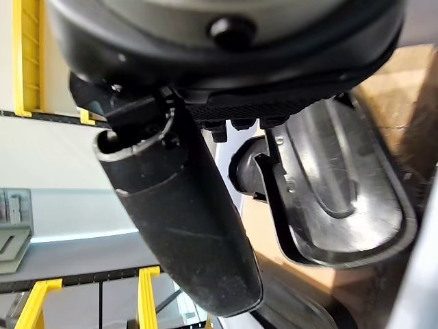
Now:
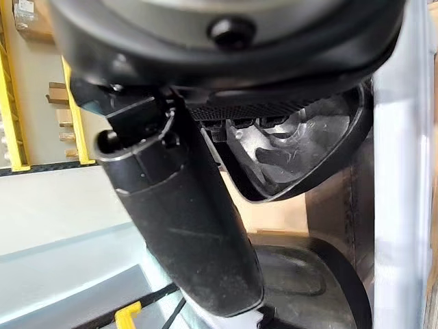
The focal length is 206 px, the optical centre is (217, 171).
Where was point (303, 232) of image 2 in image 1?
[325, 285]
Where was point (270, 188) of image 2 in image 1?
[309, 245]
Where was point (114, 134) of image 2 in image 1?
on the gripper
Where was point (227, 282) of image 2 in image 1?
on the gripper
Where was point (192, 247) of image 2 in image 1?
on the gripper
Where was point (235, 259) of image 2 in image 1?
on the gripper
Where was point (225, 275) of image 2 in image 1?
on the gripper
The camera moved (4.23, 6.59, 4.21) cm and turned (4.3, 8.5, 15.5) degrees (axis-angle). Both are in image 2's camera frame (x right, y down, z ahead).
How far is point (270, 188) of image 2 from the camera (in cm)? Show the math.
Same point in image 1: (309, 245)
Lens distortion: small
Corrected for the turn = (309, 245) rotated by (-4.3, -8.5, -15.5) degrees = (294, 235)
Disparity in y = 235 − 188 = 47 px
Pixels from centre = 235 − 171 = 64 px
Depth = (focal length × move down − pixels from centre × move ahead) ÷ disparity = (206 × 6.59 − 64 × 4.21) ÷ 47 = (1357.54 − 269.44) ÷ 47 = 1088.1 ÷ 47 = 23.2 cm
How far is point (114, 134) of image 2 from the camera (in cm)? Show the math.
Same point in image 1: it moves with the camera, so can't triangulate
Depth by eye ≈ 6.5 cm
